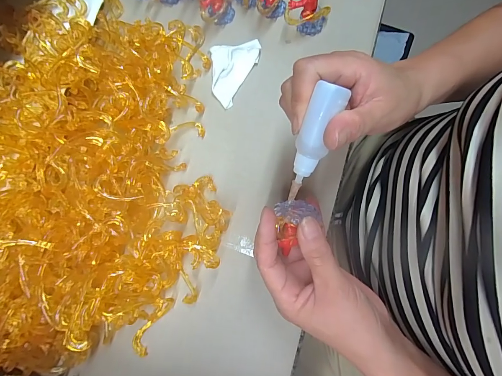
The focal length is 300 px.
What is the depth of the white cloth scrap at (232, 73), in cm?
33.8
